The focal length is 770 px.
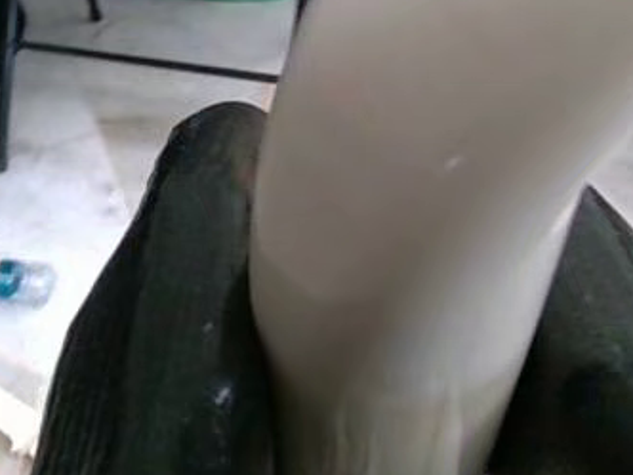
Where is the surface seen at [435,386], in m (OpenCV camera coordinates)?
(0.009, 0.012, 0.063)

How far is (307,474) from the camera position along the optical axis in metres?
0.067

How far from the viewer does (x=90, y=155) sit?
1.060 metres

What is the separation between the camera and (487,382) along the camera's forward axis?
2.55 inches

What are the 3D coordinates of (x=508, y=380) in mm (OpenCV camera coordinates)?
(16, 12, 67)

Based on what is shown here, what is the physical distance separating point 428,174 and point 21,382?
0.855 meters

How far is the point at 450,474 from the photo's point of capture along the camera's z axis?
0.229 ft

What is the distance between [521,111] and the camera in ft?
0.186

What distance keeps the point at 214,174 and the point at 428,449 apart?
0.100 ft

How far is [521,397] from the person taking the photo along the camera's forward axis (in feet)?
0.227

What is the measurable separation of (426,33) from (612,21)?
0.042 ft

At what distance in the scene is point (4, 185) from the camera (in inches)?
39.34

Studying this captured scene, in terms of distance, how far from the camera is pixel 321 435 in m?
0.065

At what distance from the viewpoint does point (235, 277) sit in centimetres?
6.1

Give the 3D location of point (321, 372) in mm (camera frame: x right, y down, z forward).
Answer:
(0, 10, 62)
